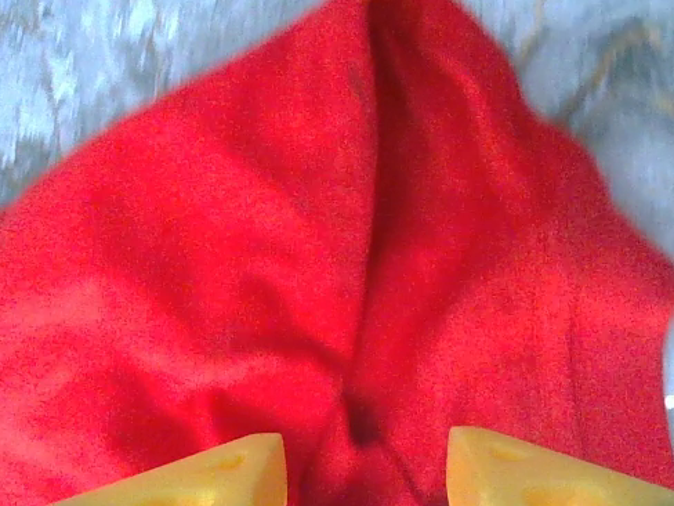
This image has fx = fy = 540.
(1) Could you estimate how far the spot at pixel <602, 242> is from the camera?
Solution: 103 millimeters
(2) Could you estimate how far the spot at pixel <630, 152> is from the camera?
Solution: 102 millimeters
(3) Could you estimate how far the spot at pixel <115, 85> is from the camera?
Solution: 143 millimeters
(4) Could you estimate how far the spot at pixel <535, 279> is from the camera?
Solution: 111 millimeters
(5) Could you estimate how far the spot at pixel <467, 297> is from the camera?
Solution: 118 millimeters
